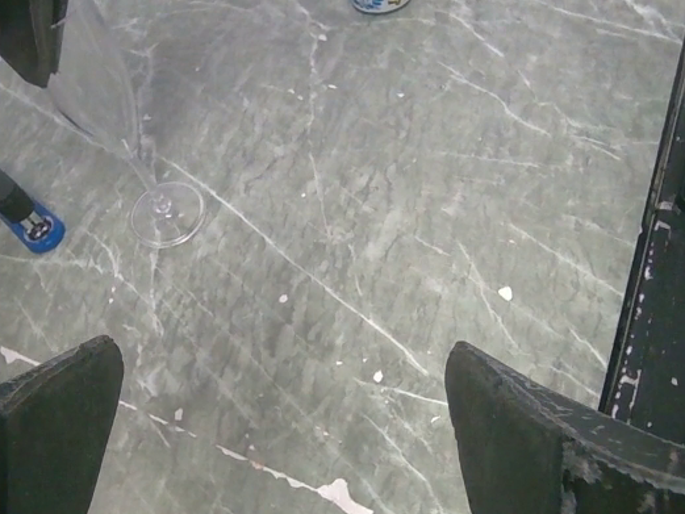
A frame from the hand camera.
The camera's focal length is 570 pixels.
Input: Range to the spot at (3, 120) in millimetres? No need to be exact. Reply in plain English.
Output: It's about 598 millimeters away.
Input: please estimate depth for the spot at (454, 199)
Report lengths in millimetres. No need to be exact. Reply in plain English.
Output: The depth is 449 millimeters.
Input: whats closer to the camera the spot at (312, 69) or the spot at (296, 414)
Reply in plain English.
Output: The spot at (296, 414) sits closer.
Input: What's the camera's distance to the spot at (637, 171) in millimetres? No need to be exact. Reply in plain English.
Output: I'd say 437 millimeters.
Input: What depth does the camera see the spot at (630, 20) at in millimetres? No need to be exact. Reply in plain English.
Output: Depth: 525 millimeters.
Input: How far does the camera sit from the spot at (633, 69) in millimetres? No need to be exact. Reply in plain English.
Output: About 492 millimeters from the camera.
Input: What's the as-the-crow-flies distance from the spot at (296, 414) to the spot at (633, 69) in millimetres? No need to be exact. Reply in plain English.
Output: The distance is about 395 millimeters.
